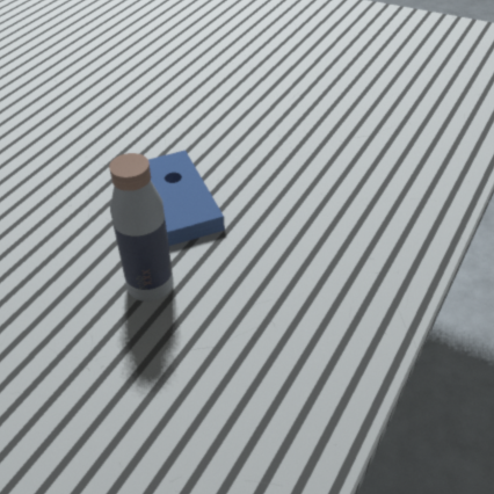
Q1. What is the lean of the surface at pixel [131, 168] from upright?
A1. 90°

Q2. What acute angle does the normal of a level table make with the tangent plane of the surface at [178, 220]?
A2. 90°

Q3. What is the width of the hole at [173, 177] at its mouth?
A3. 0.7 inches

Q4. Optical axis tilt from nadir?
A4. 46°

